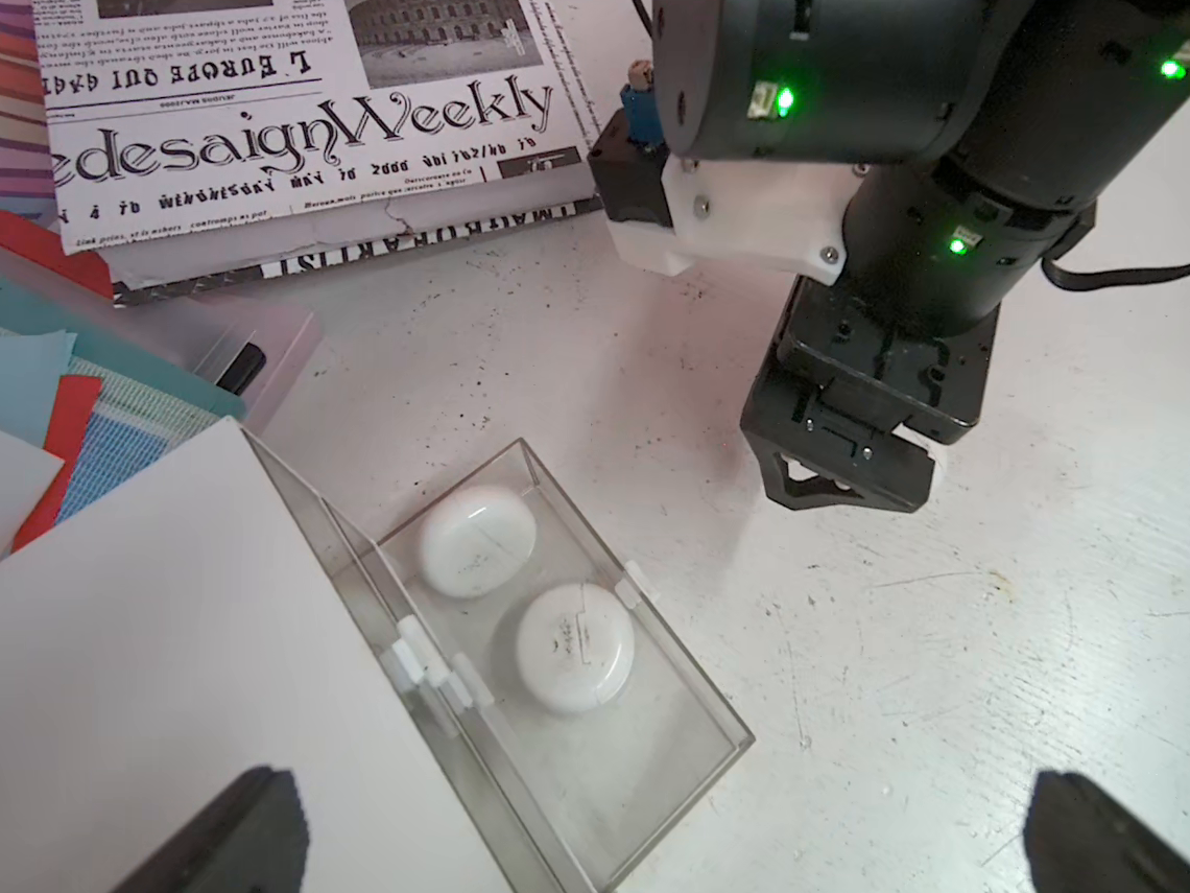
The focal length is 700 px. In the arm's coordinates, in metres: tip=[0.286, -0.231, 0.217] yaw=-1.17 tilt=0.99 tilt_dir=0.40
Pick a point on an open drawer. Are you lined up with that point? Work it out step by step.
Open drawer: at (612, 800)
Spot straight below the gripper: (697, 836)
Gap right in the image ≈ -0.034 m
Gap up in the image ≈ 0.012 m
Image right, in the arm's axes = (cos(yaw), sin(yaw)) = (cos(-1.17), sin(-1.17)) = (0.390, -0.921)
Image up, in the arm's axes = (-sin(yaw), cos(yaw)) = (0.921, 0.390)
Move = gap right × image right + gap up × image up = -0.034 × (0.390, -0.921) + 0.012 × (0.921, 0.390) = (-0.002, 0.036) m
New position = tip + move = (0.286, -0.231) + (-0.002, 0.036) = (0.284, -0.195) m
Length of the move = √((-0.002)² + 0.036²) = 0.036 m
Lined up (within 0.02 m)? 0.036 ≥ 0.02, so no
